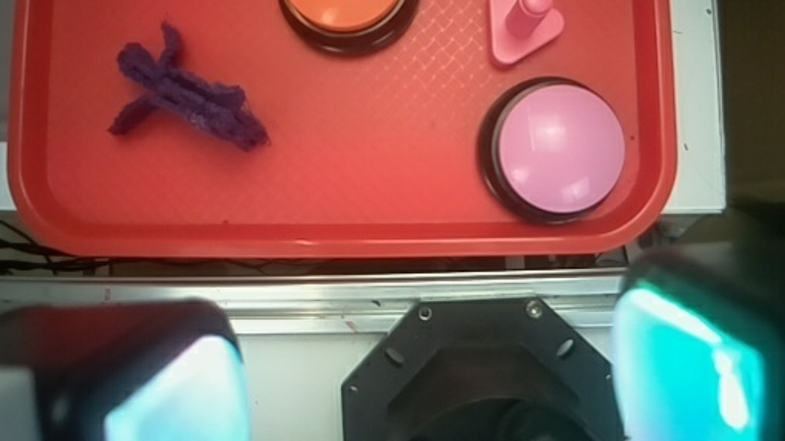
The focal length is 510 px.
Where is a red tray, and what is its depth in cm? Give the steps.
Pixel: (347, 197)
Endpoints: (16, 23), (669, 12)
Size in pixels = sqrt((669 - 16)^2 + (23 - 12)^2) = 653 px
Physical size ≈ 39.9 cm
Distance from the camera = focal length * physical size / size in pixels = 510 * 39.9 / 653 = 31.2 cm
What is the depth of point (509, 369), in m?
0.237
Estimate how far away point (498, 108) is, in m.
0.296
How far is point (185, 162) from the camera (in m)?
0.302
